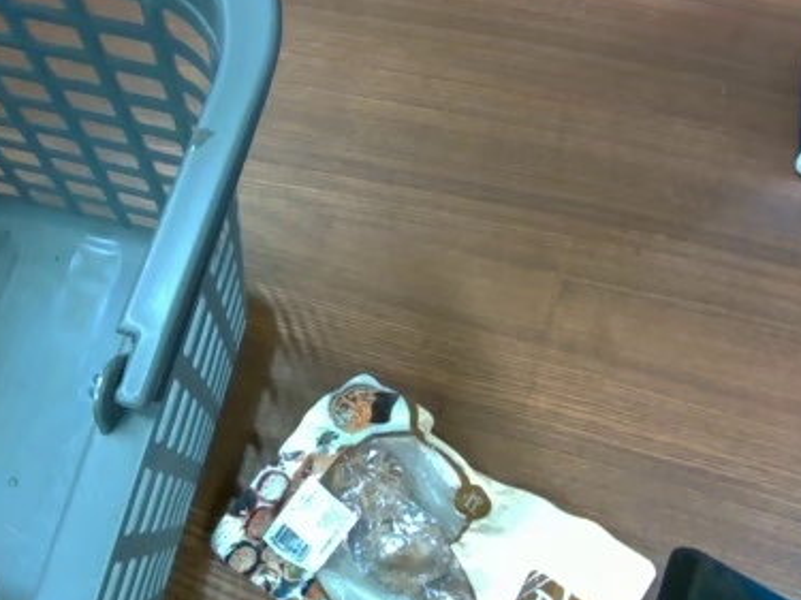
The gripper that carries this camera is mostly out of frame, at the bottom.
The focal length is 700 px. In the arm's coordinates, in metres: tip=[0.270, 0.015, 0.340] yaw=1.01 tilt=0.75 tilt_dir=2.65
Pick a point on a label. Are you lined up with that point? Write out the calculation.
Label: at (308, 530)
Spot straight below the gripper: (343, 561)
Gap right in the picture: about -0.021 m
Gap up in the picture: about 0.017 m
Picture right, in the arm's axes = (cos(yaw), sin(yaw)) = (cos(1.01), sin(1.01)) = (0.532, 0.847)
Picture up, in the arm's axes = (-sin(yaw), cos(yaw)) = (-0.847, 0.532)
Move = gap right * picture right + gap up * picture up = -0.021 * (0.532, 0.847) + 0.017 * (-0.847, 0.532) = (-0.026, -0.009) m
New position = tip + move = (0.270, 0.015) + (-0.026, -0.009) = (0.244, 0.006) m
Length of the move = sqrt((-0.026)^2 + (-0.009)^2) = 0.028 m
Lined up (within 0.02 m)? 0.028 >= 0.02, so no
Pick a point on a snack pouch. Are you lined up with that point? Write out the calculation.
Snack pouch: at (470, 590)
Spot straight below the gripper: (343, 561)
Gap right in the picture: about 0.074 m
Gap up in the picture: about -0.016 m
Picture right, in the arm's axes = (cos(yaw), sin(yaw)) = (cos(1.01), sin(1.01)) = (0.532, 0.847)
Picture up, in the arm's axes = (-sin(yaw), cos(yaw)) = (-0.847, 0.532)
Move = gap right * picture right + gap up * picture up = 0.074 * (0.532, 0.847) + (-0.016) * (-0.847, 0.532) = (0.053, 0.054) m
New position = tip + move = (0.270, 0.015) + (0.053, 0.054) = (0.323, 0.069) m
Length of the move = sqrt(0.053^2 + 0.054^2) = 0.076 m
Lined up (within 0.02 m)? 0.076 >= 0.02, so no
